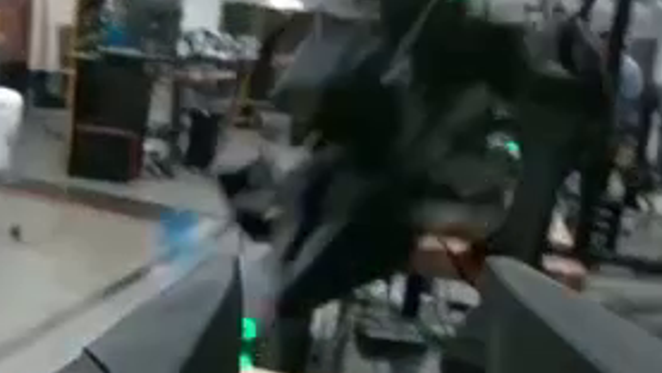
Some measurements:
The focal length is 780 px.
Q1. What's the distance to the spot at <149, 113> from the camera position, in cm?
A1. 563.0 cm.

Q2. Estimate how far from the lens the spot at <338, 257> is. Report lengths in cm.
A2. 37.6 cm.

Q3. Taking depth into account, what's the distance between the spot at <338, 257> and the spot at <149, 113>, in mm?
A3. 5452 mm.

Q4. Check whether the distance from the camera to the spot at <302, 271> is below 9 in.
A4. No.

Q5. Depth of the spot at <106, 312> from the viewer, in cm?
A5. 335.3 cm.

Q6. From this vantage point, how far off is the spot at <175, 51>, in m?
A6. 5.548 m.

